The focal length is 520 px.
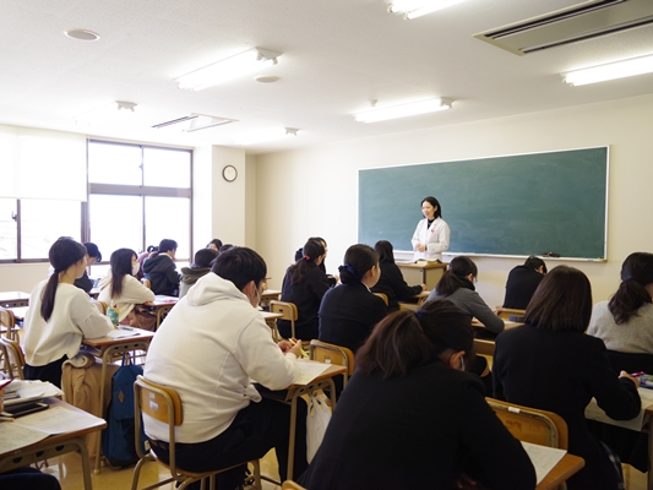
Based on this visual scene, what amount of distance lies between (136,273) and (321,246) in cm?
274

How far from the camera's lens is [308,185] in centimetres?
933

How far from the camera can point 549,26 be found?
355 centimetres

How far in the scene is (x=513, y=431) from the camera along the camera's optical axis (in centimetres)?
189

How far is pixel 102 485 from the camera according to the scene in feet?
9.57

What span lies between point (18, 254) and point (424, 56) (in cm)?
677

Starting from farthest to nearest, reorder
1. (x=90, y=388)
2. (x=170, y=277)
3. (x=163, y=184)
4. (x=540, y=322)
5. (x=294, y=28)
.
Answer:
(x=163, y=184), (x=170, y=277), (x=294, y=28), (x=90, y=388), (x=540, y=322)

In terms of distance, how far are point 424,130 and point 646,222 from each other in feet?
10.3

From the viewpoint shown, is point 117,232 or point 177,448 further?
point 117,232

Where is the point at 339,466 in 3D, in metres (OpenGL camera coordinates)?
(0.03, -0.56, -1.32)

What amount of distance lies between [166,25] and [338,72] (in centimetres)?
167

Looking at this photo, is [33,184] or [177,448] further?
[33,184]

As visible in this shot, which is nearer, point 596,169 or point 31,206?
point 596,169

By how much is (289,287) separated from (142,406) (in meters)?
2.29

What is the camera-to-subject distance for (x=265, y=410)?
2254 millimetres

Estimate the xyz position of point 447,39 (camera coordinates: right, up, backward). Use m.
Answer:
(0.92, 1.56, -3.97)

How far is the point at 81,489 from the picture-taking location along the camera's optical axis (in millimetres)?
2852

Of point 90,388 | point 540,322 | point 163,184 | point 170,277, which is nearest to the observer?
point 540,322

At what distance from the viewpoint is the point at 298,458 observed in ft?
7.73

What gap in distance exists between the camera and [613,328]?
8.59 ft

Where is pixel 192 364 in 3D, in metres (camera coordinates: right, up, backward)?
(-0.51, -0.46, -2.01)

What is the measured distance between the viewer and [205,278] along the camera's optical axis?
2.13 meters

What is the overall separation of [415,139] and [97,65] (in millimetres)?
4487
